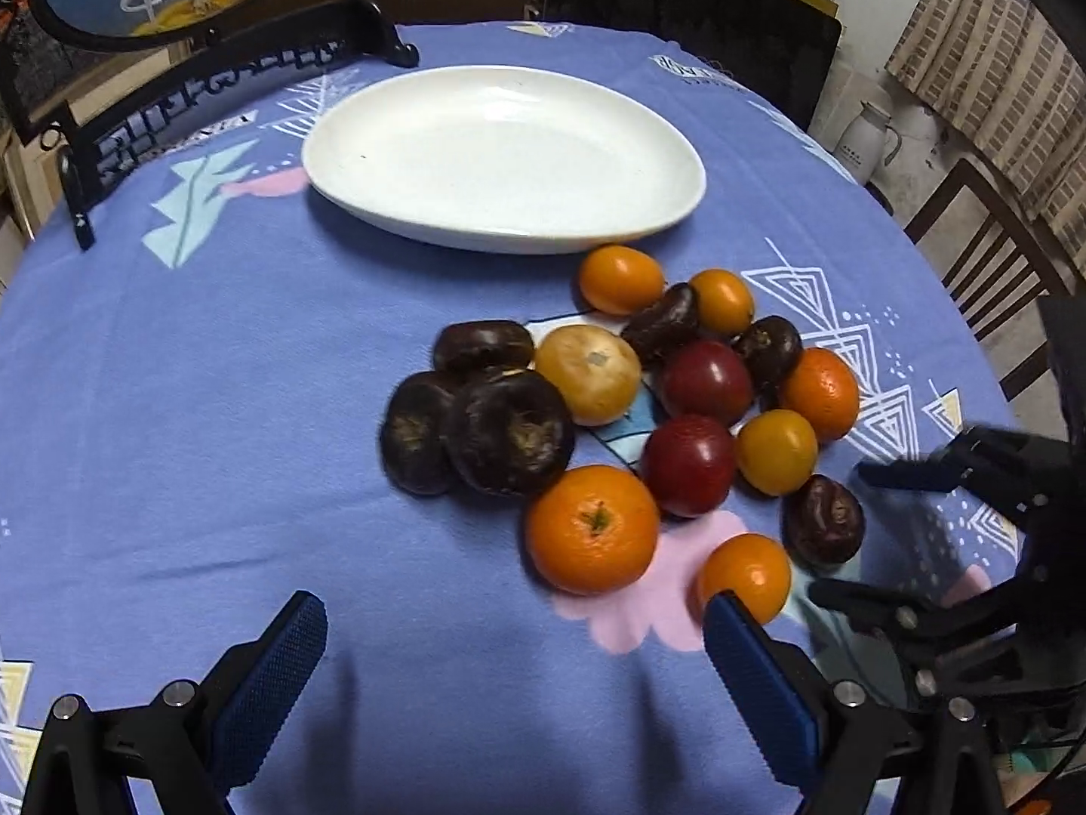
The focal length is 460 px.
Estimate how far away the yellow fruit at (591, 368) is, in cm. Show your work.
True span ≈ 4.2 cm
Edge pixels: (559, 327), (626, 414)
Span in the image = √((626 − 559)² + (414 − 327)²) = 110 px
Depth = focal length × true span ÷ span in the image = 460 × 4.2 ÷ 110 = 17.6 cm
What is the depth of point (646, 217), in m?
0.24
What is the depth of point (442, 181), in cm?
24.1
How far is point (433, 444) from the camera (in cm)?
15.5
